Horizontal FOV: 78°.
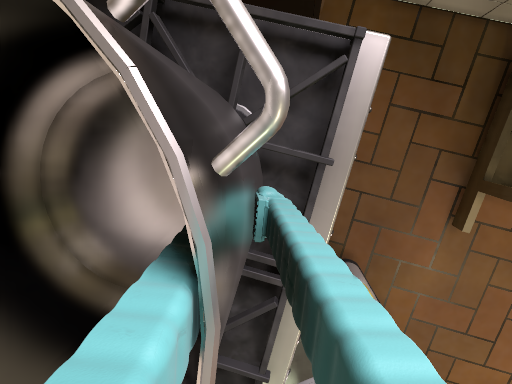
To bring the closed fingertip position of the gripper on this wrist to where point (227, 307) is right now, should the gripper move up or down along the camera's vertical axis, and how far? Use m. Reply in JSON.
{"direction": "down", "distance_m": 0.041}

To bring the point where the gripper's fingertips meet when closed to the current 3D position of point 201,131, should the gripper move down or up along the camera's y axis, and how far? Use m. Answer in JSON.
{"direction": "up", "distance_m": 0.049}

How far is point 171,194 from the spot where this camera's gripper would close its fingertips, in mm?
163

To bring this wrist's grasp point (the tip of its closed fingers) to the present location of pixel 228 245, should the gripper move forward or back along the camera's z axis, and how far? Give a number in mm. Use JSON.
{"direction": "back", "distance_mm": 147}

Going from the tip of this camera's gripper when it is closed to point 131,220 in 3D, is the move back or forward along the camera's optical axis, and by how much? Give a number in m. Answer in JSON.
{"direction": "forward", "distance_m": 0.133}

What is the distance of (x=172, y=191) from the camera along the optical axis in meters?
0.423

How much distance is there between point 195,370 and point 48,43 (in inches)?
11.84

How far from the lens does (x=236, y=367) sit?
0.542m

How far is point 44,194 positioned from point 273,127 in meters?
0.435

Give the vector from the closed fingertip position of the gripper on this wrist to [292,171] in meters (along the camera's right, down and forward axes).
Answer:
(0.064, -0.051, 0.206)

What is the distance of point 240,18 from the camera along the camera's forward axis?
0.378ft

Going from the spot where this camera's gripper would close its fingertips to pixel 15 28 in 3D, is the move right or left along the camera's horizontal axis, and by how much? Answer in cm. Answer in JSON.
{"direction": "left", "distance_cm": 18.2}

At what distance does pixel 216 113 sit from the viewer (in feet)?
0.761

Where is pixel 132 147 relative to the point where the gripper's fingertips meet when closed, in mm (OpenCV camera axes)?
(-157, -77, 116)

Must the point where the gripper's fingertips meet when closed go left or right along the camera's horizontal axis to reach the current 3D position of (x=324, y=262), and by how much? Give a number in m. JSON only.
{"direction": "right", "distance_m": 0.037}

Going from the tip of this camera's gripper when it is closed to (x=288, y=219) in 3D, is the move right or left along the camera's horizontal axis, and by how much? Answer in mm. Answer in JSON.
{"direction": "right", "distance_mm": 28}

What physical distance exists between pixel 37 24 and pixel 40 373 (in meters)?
0.300

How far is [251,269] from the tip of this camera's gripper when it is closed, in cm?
23.9

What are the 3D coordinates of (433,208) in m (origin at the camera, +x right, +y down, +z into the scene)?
(0.730, 0.068, 1.309)

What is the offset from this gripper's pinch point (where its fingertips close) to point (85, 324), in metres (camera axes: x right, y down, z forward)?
(-0.189, 0.133, 0.061)
